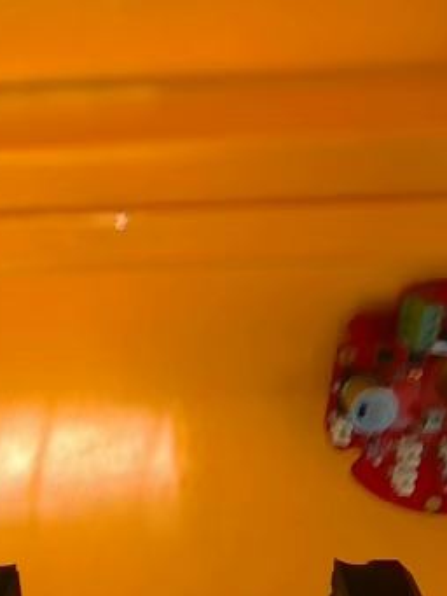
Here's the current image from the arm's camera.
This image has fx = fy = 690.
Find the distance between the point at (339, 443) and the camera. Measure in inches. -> approx. 10 inches
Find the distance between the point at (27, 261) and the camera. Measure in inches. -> approx. 7 inches
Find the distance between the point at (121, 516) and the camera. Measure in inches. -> approx. 11 inches
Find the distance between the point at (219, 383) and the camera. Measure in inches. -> approx. 10 inches
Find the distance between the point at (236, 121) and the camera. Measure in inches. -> approx. 8 inches
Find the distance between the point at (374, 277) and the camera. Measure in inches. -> approx. 10 inches
